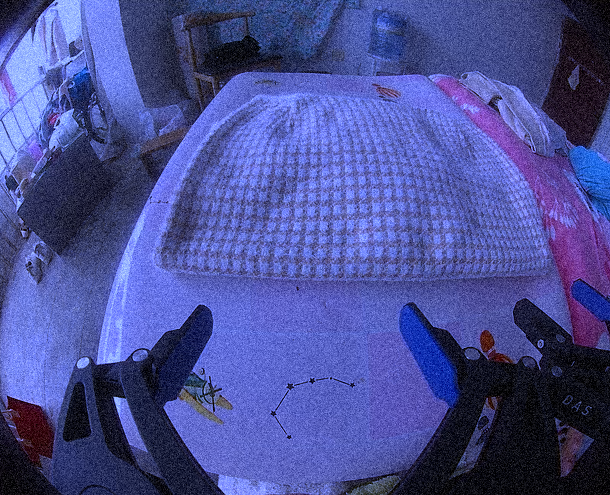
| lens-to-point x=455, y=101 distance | 0.45 m |
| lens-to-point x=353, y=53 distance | 1.31 m |
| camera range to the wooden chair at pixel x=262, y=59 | 0.88 m |
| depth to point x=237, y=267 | 0.19 m |
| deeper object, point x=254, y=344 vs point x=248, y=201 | point x=248, y=201 |
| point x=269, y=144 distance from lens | 0.23 m |
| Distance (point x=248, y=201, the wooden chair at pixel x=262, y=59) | 1.12 m |
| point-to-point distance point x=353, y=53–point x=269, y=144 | 1.74 m |
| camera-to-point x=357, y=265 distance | 0.18 m |
